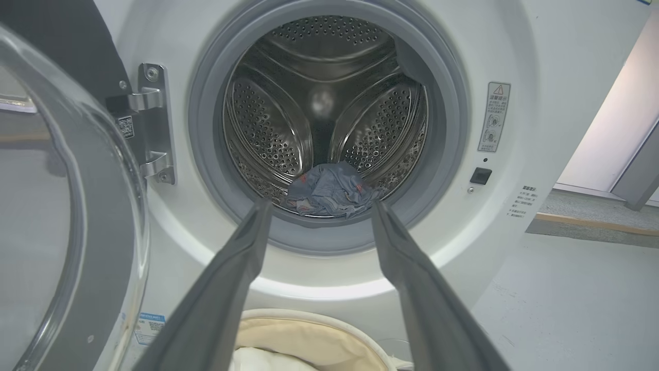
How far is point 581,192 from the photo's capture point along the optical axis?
1408mm

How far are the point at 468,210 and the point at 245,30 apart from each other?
0.357 meters

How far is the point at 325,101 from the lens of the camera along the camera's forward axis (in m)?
0.621

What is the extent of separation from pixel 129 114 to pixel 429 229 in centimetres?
39.2

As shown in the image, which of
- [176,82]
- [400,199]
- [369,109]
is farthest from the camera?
[369,109]

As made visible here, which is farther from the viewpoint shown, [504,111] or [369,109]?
[369,109]

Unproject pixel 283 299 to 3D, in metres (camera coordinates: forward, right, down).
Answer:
(0.418, -0.072, 0.198)

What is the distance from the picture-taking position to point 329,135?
0.665 m

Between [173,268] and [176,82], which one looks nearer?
[176,82]

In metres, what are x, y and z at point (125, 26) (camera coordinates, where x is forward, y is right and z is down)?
(0.230, -0.189, -0.144)

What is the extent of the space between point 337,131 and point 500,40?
0.434 m

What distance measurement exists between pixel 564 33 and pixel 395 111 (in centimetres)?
39.8

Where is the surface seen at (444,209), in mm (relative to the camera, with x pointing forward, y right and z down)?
(359, 165, 44)

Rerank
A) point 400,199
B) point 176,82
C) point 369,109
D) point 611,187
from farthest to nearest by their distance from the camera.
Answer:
1. point 611,187
2. point 369,109
3. point 400,199
4. point 176,82

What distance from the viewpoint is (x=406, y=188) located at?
1.246 ft

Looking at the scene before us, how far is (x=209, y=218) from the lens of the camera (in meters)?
0.363

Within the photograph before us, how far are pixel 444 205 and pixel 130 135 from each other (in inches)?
15.11

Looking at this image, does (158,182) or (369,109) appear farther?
(369,109)

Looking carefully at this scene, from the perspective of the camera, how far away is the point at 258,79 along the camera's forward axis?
61.0cm

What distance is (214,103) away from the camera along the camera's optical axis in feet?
0.934

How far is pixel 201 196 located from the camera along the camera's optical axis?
34.4 cm

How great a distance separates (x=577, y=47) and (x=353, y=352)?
1.631 ft

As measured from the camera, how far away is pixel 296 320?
421mm
